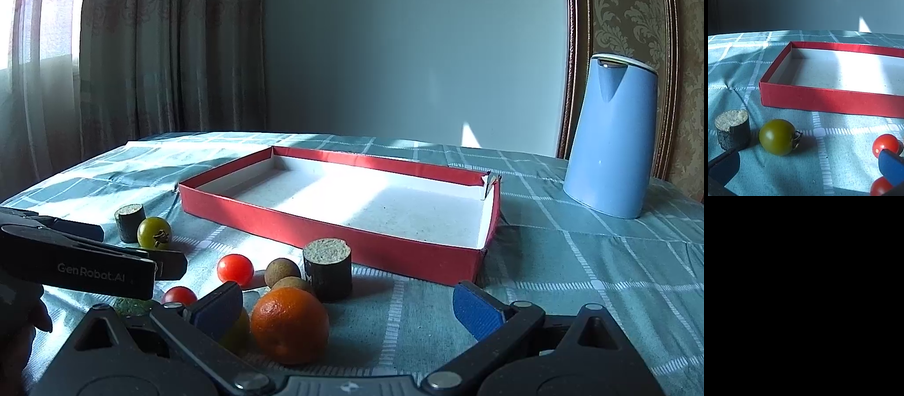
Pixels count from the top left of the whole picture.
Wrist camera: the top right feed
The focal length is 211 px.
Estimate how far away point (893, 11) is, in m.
1.006
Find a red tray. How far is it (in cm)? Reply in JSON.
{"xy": [872, 102], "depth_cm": 23.8}
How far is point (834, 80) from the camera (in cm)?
32.4
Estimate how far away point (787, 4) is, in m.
1.095
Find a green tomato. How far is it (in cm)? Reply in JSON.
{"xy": [778, 137], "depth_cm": 18.1}
